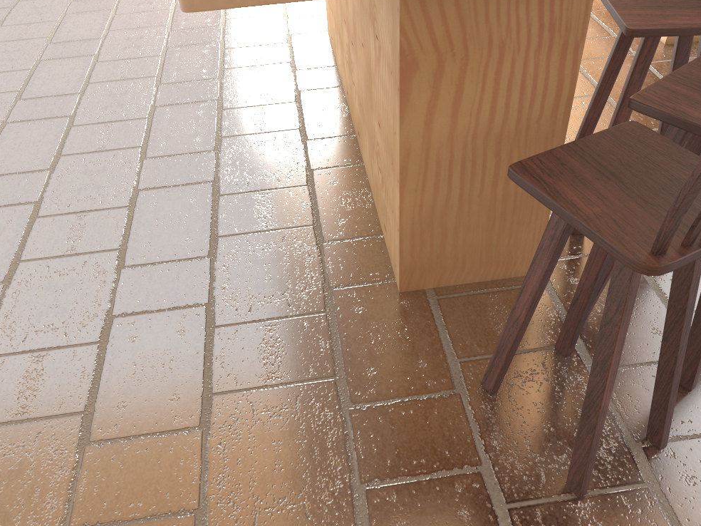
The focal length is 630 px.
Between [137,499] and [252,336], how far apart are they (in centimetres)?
66

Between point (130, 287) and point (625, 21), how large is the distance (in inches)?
78.4

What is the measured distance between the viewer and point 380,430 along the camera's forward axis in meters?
1.94

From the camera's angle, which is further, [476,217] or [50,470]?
[476,217]

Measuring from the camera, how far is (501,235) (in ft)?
7.38

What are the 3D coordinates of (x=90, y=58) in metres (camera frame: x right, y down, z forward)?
(-1.69, -1.33, 4.11)

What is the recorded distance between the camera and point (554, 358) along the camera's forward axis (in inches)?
82.9

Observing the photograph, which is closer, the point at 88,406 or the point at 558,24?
the point at 558,24

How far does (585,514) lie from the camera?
1.71 m

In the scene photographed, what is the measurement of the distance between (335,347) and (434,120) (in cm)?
83

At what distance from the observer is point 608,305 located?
4.66 feet

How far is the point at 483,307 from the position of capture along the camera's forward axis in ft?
7.53

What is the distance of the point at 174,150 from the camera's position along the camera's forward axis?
321cm

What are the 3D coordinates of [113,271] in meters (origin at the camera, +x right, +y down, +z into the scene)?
(-0.95, 0.03, 2.55)

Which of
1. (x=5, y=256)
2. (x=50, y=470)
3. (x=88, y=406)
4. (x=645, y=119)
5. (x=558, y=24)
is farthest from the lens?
(x=645, y=119)

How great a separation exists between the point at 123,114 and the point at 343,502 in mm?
2618

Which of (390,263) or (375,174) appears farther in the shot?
(375,174)

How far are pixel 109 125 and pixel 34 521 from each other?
2.26 m

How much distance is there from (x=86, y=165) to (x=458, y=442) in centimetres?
230

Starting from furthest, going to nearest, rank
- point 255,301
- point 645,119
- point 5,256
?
point 645,119 → point 5,256 → point 255,301

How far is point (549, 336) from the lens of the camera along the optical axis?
85.6 inches

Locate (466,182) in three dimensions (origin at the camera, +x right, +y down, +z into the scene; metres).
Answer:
(0.38, -0.27, 2.07)

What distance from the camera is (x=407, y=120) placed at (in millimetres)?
1892
